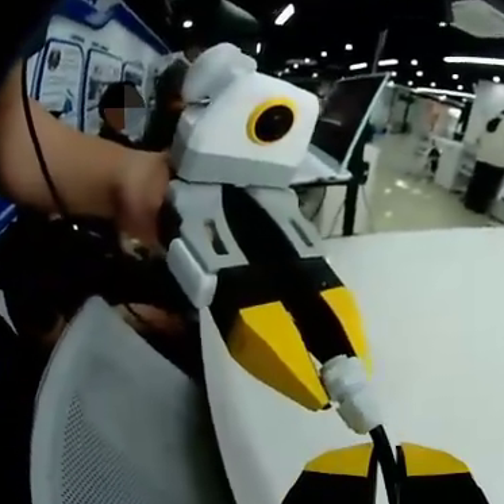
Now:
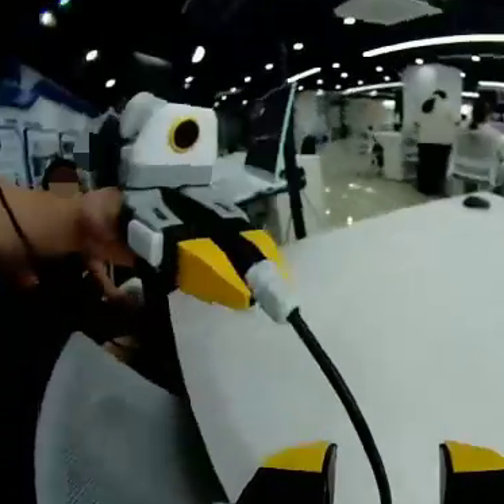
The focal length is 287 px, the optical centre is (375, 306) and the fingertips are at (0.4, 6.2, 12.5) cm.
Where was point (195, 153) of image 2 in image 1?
[278, 149]
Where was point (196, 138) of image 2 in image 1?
[286, 132]
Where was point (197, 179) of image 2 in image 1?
[273, 179]
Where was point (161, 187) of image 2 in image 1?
[224, 183]
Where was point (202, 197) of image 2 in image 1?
[274, 210]
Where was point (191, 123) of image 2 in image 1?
[284, 110]
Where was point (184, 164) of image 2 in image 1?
[261, 159]
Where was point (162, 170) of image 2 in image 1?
[230, 163]
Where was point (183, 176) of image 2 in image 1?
[255, 174]
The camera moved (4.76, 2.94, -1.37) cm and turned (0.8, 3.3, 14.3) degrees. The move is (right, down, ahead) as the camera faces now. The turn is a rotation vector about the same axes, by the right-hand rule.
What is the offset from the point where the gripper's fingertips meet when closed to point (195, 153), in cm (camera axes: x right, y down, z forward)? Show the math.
Match in image 1: (278, 149)
Lens distortion: too large to triangulate
Estimated depth ≈ 16.0 cm
Right of the camera ≈ -13.5 cm
Down from the camera ≈ -11.4 cm
From the fingertips = (right, down, depth) - fingertips = (-13.5, -11.4, 16.0) - (0.4, 6.2, 12.5) = (-13.9, -17.6, 3.5) cm
If I closed now, would that point be between the fingertips? no
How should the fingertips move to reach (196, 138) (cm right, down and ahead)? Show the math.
Match in image 1: (286, 132)
Lens distortion: too large to triangulate
Estimated depth ≈ 15.5 cm
Right of the camera ≈ -13.3 cm
Down from the camera ≈ -12.5 cm
From the fingertips = (right, down, depth) - fingertips = (-13.3, -12.5, 15.5) - (0.4, 6.2, 12.5) = (-13.7, -18.7, 3.0) cm
If I closed now, would that point be between the fingertips? no
